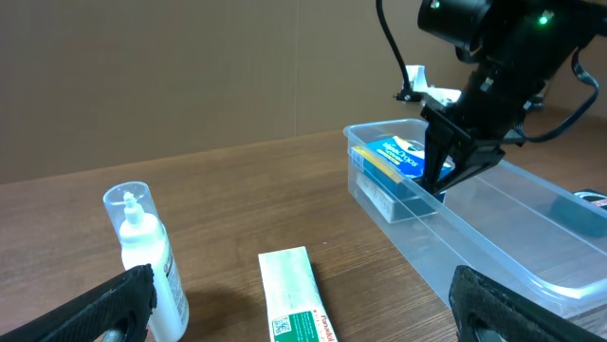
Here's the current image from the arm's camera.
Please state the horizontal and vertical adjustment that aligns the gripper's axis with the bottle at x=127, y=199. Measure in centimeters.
Move the gripper 12.0 centimeters left and 3.6 centimeters down.
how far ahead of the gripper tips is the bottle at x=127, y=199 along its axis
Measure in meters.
Estimated 0.108 meters.
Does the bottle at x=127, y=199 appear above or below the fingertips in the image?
The bottle at x=127, y=199 appears above the fingertips in the image.
